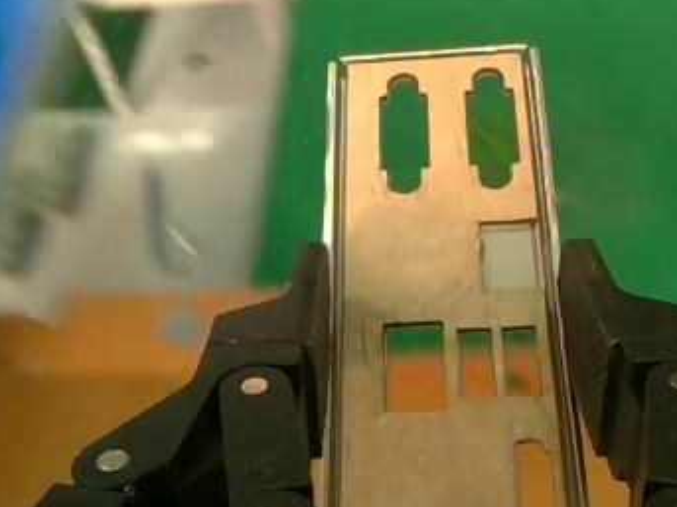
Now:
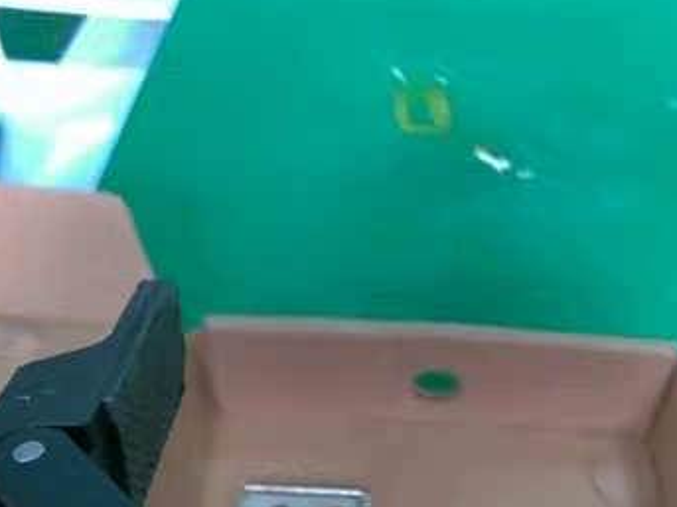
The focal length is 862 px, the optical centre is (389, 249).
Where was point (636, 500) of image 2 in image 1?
hidden
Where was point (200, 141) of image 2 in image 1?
hidden
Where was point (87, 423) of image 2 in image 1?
on the gripper
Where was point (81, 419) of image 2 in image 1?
on the gripper
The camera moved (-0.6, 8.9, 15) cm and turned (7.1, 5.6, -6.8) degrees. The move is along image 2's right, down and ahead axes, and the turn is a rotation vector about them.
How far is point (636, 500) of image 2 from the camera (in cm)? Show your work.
Match in image 1: hidden, so can't triangulate
Depth by eye ≈ 31.6 cm
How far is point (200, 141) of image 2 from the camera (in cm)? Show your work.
Match in image 1: hidden, so can't triangulate
Depth by eye ≈ 45.4 cm
